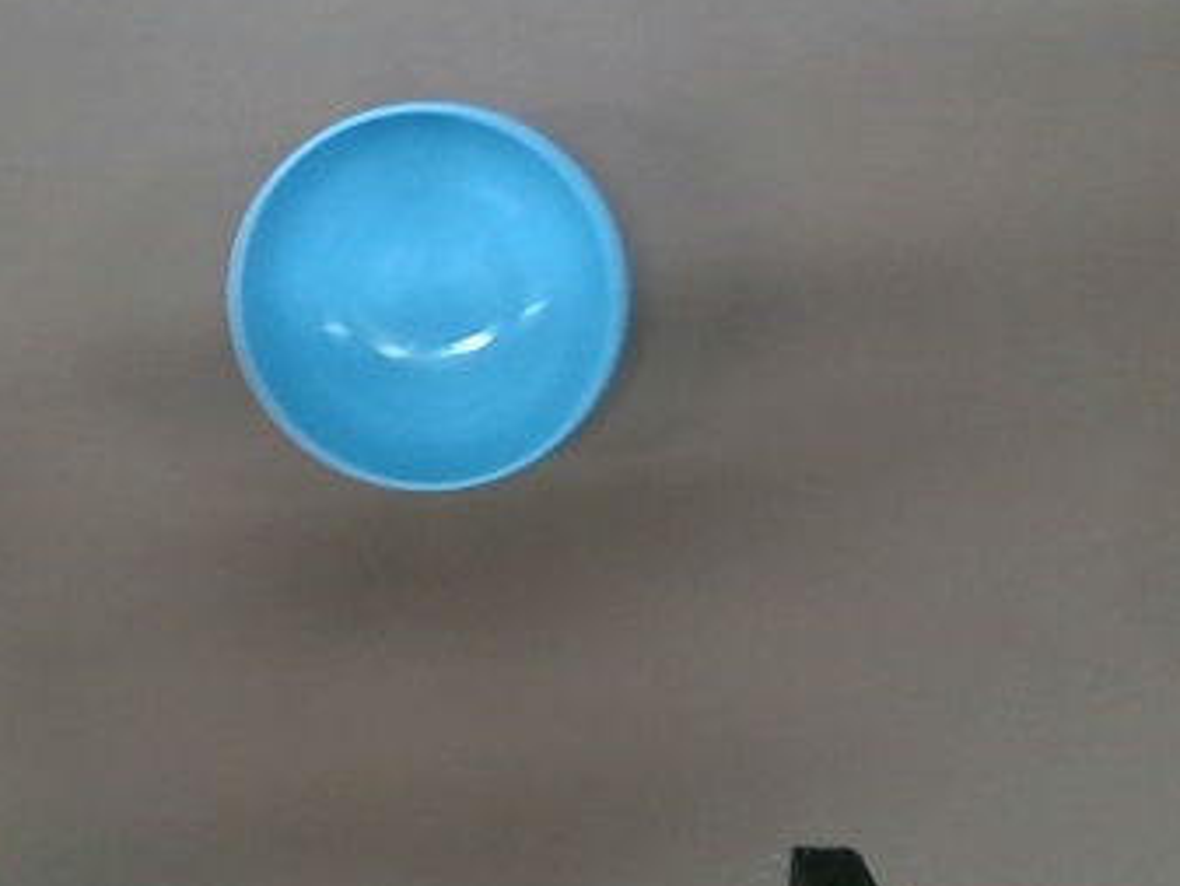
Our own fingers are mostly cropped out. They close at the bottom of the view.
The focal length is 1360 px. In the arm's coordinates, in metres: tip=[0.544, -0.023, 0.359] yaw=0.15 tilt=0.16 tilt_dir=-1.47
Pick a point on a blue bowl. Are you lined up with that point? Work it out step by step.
Blue bowl: at (425, 278)
Spot straight below the gripper: (458, 292)
Gap right in the picture ≈ -0.011 m
Gap up in the picture ≈ 0.006 m
Picture right, in the arm's axes = (cos(yaw), sin(yaw)) = (cos(0.15), sin(0.15)) = (0.989, 0.149)
Picture up, in the arm's axes = (-sin(yaw), cos(yaw)) = (-0.149, 0.989)
Move = gap right * picture right + gap up * picture up = -0.011 * (0.989, 0.149) + 0.006 * (-0.149, 0.989) = (-0.012, 0.004) m
Target = tip + move = (0.544, -0.023) + (-0.012, 0.004) = (0.532, -0.019) m
Distance to move = sqrt((-0.012)^2 + 0.004^2) = 0.013 m
Lined up (within 0.02 m)? 0.013 < 0.02, so yes
